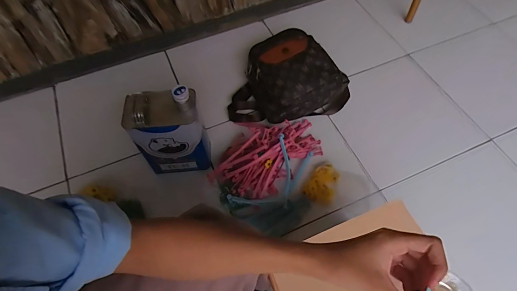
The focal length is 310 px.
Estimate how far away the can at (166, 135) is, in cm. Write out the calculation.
Endpoints: (124, 129), (205, 130)
True size ~ 21.4 cm
Size in the image = sqrt((205 - 124)**2 + (130 - 129)**2) = 81 px
Depth = focal length * true size / size in the image = 310 * 21.4 / 81 = 81.9 cm
